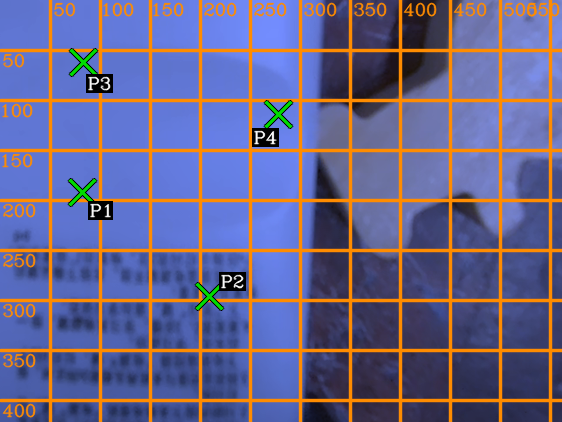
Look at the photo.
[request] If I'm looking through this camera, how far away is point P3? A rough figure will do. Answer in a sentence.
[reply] I'd say 7 cm.
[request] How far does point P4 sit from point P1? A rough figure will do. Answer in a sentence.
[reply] It's about 3 cm.
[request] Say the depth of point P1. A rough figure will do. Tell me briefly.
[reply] About 7 cm from the camera.
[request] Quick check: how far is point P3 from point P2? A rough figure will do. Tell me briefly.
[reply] Straight line: 3 cm.
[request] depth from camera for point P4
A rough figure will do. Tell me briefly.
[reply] Depth: 7 cm.
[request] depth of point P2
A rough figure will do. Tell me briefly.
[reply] Looks like 8 cm.
